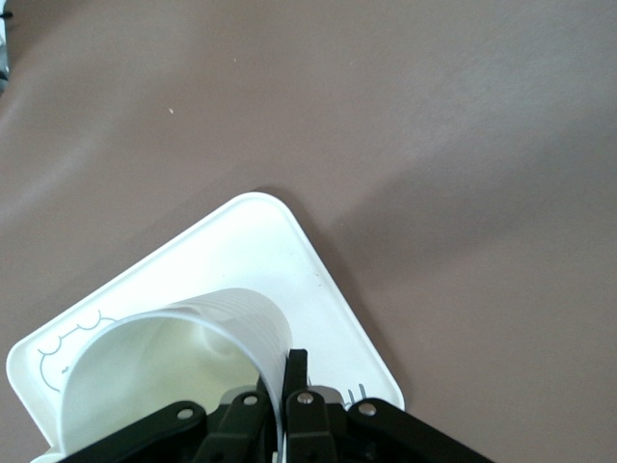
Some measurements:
Can you tell how much farther the camera is from the spot at (480, 262) than from the cup at (174, 371)?
About 3.5 inches.
Give me the depth of the spot at (567, 232).
About 10.3 inches.
closer to camera: the spot at (498, 153) or the spot at (33, 187)?
The spot at (498, 153).
Roughly how far is the cup at (174, 371) from the spot at (599, 244) in the actual scene?
About 11.3 inches.
